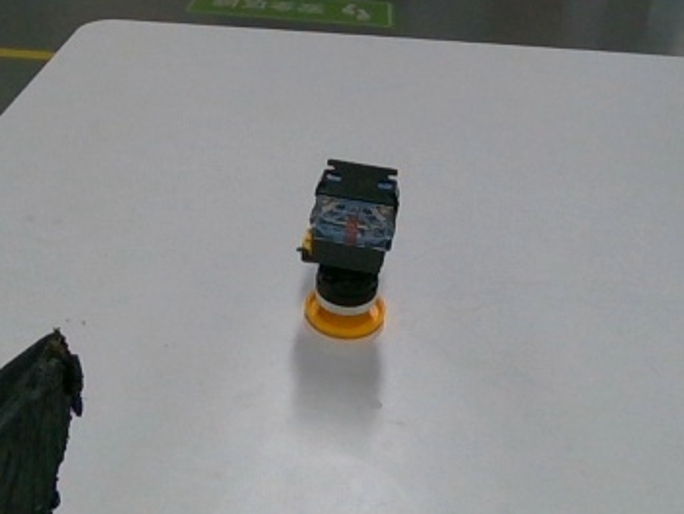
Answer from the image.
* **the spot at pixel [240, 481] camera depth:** 294 mm
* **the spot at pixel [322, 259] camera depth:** 345 mm
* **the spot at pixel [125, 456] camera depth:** 299 mm
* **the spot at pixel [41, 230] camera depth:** 423 mm
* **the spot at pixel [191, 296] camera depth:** 384 mm
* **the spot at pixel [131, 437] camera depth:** 308 mm
